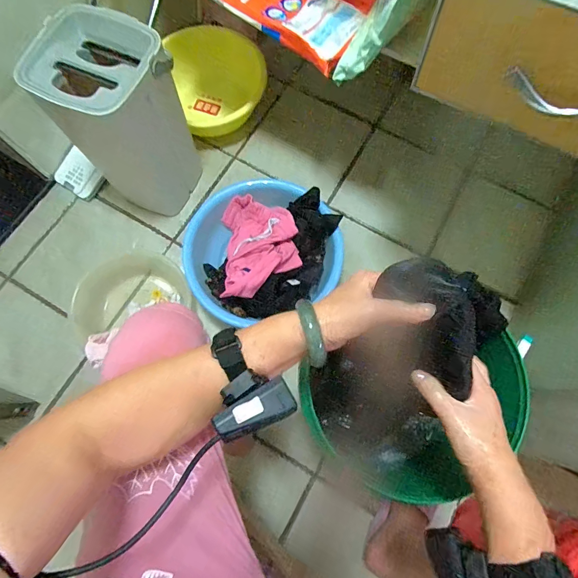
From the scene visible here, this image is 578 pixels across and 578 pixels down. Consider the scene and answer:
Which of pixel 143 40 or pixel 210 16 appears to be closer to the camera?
pixel 143 40

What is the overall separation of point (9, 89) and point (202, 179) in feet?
1.433

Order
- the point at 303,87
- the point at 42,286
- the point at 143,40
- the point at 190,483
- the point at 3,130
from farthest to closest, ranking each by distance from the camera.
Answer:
the point at 303,87 → the point at 42,286 → the point at 3,130 → the point at 143,40 → the point at 190,483

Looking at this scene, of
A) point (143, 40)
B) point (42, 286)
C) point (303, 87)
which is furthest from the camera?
point (303, 87)

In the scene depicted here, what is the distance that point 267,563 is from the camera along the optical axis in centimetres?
72.8

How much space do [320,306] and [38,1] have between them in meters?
1.022

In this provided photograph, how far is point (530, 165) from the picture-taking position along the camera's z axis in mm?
839

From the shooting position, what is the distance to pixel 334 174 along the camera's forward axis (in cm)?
99.6

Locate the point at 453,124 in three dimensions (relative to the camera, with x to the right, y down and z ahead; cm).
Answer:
(41.6, -41.6, 89.6)

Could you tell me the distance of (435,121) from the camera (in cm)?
91.7

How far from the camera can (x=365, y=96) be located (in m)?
0.970

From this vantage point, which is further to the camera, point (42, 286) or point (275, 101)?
point (275, 101)

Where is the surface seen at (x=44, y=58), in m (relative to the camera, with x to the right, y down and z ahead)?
(-0.405, -0.382, 0.586)

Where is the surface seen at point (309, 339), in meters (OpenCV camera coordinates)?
(0.019, 0.046, 0.326)

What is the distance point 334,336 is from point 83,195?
895 mm

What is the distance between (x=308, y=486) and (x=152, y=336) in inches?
23.07

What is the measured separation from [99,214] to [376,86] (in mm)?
807

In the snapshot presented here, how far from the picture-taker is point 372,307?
0.318 m

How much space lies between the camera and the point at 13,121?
2.502ft

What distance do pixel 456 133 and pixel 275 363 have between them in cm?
85.3

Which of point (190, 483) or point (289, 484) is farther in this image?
point (289, 484)

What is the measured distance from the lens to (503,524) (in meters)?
0.291

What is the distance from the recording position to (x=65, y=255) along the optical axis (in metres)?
0.918
